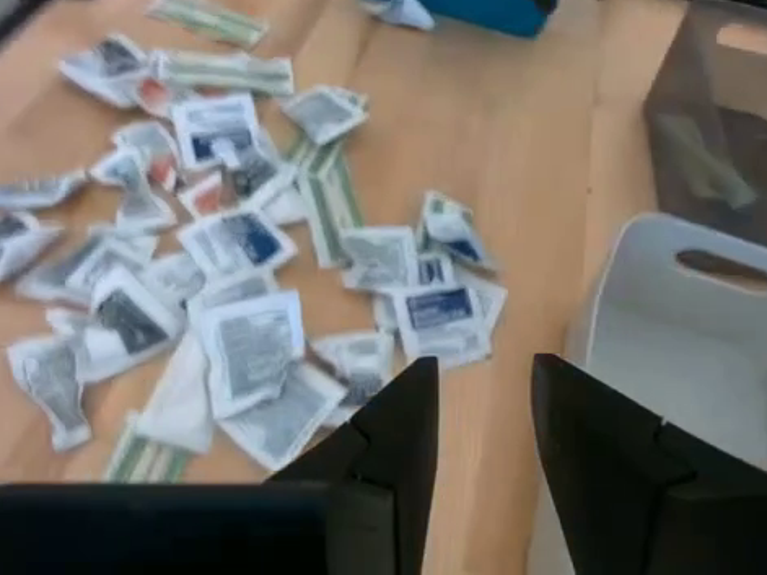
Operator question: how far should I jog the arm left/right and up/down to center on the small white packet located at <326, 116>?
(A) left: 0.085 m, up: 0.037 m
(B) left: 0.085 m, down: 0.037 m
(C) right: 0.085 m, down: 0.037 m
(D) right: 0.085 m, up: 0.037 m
A
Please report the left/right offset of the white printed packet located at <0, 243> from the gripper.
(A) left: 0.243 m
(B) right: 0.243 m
A
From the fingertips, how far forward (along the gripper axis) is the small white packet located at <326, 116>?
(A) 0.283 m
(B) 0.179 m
A
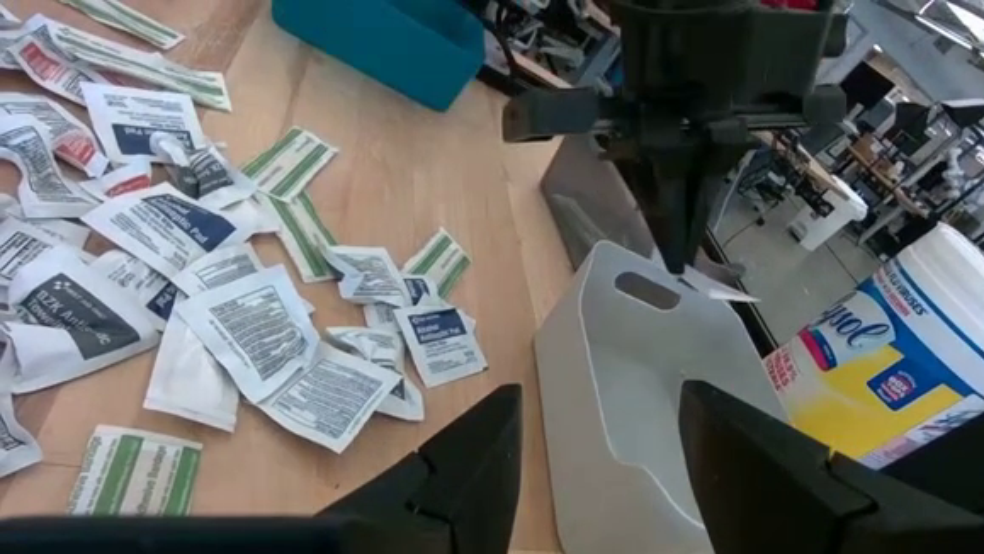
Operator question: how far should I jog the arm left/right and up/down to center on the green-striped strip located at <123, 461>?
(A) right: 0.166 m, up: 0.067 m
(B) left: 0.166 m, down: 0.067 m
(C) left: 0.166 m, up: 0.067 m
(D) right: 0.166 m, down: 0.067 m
B
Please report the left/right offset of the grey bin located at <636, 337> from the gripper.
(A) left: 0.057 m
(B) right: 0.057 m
B
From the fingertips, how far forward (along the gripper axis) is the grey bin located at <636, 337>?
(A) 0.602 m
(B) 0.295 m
B
